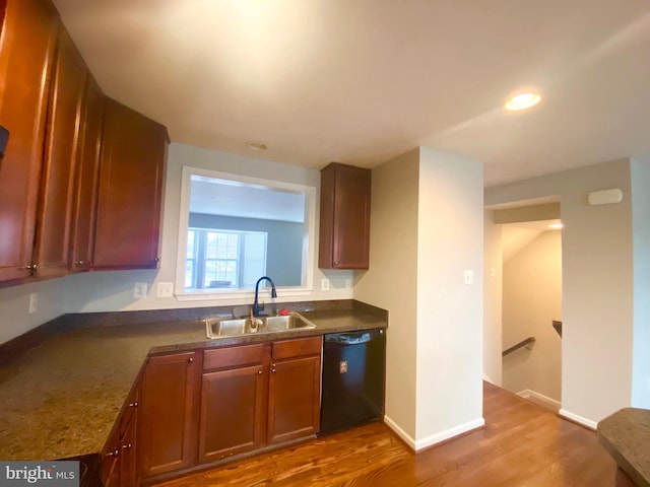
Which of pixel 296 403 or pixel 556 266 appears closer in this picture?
pixel 296 403

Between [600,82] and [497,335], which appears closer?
[600,82]

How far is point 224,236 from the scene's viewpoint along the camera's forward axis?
6.77 meters

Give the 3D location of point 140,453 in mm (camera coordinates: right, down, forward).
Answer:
(-1053, 1199, 1519)

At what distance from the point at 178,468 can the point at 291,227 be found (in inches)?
237

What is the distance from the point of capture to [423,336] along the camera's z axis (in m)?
2.04

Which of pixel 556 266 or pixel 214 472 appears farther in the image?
pixel 556 266

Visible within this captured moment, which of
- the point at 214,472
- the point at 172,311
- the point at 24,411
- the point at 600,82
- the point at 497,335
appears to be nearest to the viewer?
the point at 24,411

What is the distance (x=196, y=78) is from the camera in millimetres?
1373

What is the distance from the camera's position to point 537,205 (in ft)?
10.1

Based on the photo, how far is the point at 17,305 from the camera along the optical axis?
139 centimetres

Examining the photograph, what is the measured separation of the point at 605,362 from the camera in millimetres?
2223

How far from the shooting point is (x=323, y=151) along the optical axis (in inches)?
89.6

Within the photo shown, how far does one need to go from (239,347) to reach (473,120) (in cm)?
213

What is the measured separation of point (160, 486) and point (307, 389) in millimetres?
1027

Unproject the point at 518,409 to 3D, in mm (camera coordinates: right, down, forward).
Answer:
(1852, 1589, 2543)

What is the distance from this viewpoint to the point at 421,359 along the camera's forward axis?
2.04 m

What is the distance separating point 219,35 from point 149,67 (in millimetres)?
476

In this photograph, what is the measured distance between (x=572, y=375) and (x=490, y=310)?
1.15m

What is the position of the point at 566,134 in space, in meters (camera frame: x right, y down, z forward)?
(1.66, -0.75, 1.83)

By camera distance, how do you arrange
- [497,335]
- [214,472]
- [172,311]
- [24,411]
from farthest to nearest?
[497,335]
[172,311]
[214,472]
[24,411]

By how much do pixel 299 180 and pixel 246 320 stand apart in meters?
1.42

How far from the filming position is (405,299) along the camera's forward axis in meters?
2.15
